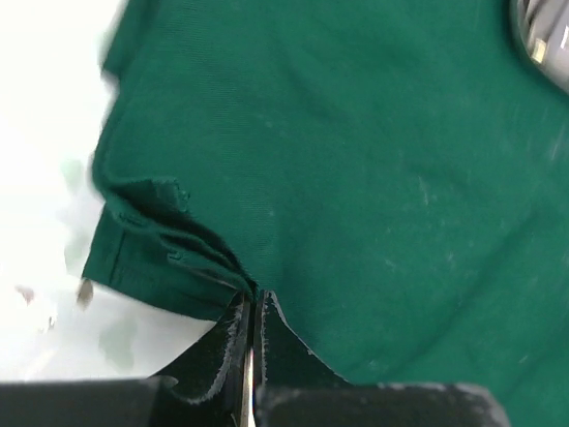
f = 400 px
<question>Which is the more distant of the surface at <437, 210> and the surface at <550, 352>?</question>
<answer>My answer is the surface at <550, 352>.</answer>
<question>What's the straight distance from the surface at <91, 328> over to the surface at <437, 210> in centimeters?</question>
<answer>Best guess: 16.6cm.</answer>
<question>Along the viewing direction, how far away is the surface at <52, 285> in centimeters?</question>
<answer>About 14.7cm from the camera.</answer>
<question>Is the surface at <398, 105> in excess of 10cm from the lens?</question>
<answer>Yes.</answer>
